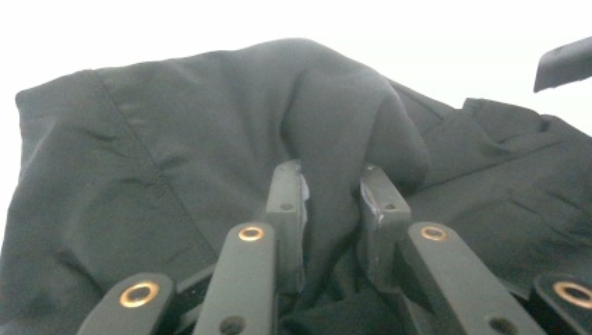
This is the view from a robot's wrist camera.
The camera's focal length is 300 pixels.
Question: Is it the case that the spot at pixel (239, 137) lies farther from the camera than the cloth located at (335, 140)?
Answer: yes

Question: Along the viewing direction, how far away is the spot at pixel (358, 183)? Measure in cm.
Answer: about 9.4 cm

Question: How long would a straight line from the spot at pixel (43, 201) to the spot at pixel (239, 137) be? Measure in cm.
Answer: about 7.0 cm

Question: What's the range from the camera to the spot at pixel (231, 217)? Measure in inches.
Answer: about 4.3 in

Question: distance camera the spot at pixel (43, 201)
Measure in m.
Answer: about 0.098 m

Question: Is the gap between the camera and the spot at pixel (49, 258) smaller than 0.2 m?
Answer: yes

